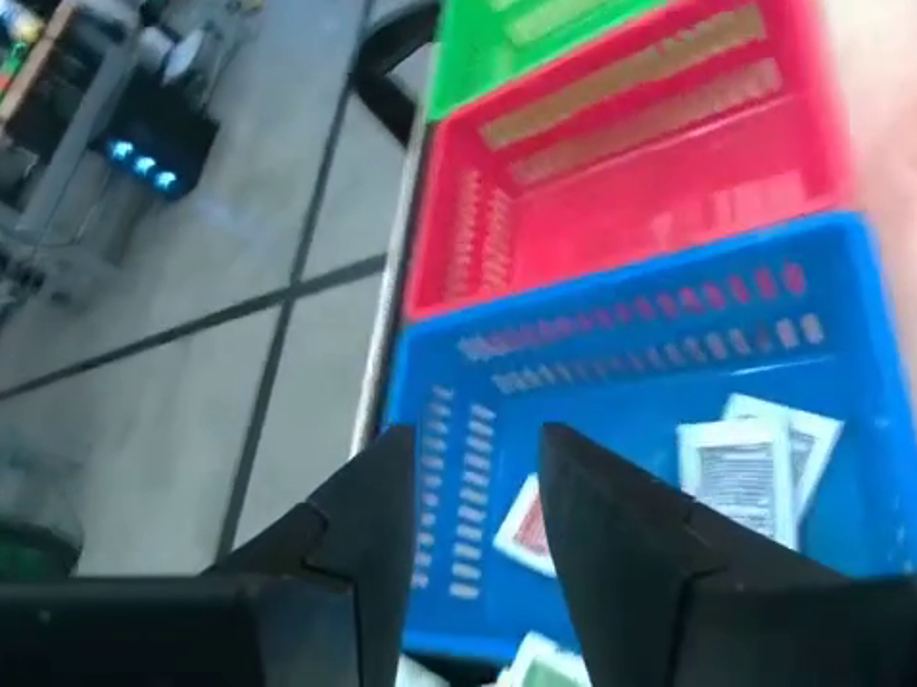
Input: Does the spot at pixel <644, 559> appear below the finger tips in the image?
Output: Yes.
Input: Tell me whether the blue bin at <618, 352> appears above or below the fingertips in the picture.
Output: In the picture, the blue bin at <618, 352> is above the fingertips.
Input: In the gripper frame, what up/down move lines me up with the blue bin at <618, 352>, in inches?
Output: Go 0.9 inches down.
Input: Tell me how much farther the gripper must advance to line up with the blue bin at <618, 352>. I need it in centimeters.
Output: Estimated 11.2 centimeters.
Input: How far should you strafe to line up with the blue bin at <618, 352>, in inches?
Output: About 2.3 inches right, I think.
